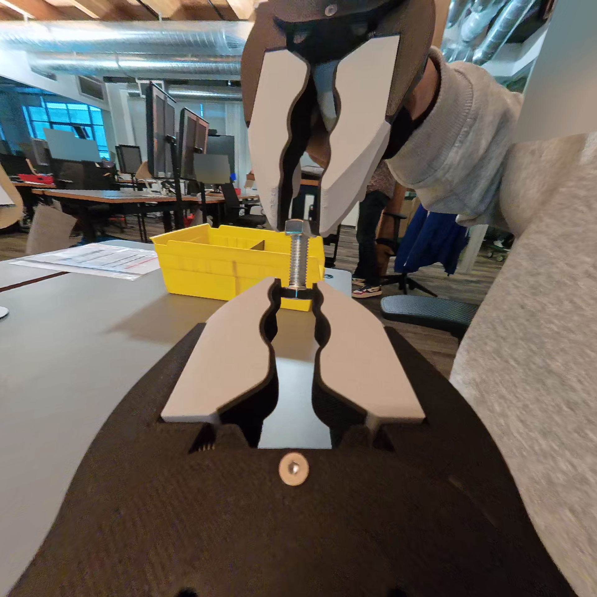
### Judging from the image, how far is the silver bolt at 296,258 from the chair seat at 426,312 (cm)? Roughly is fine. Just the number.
34

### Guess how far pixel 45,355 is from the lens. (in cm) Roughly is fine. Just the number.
29

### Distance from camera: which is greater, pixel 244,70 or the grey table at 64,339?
grey table at 64,339

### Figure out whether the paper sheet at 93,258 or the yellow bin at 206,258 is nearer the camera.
yellow bin

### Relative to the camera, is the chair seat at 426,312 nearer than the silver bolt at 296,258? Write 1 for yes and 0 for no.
0

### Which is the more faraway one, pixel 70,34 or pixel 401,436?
pixel 70,34

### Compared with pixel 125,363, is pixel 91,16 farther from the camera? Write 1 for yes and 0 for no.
1

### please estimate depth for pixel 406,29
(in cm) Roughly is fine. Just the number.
11

